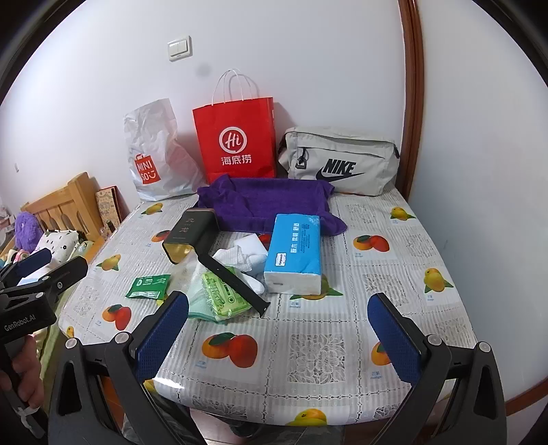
Operator: Moving the center of a region of interest from the blue tissue pack over to the green wipes packet at (153, 286), is the horizontal move to the left or right?
Robot: left
Operator: If a cursor moved straight across the picture from left to right, would it pass the green wipes packet at (153, 286) before the blue tissue pack?
Robot: yes
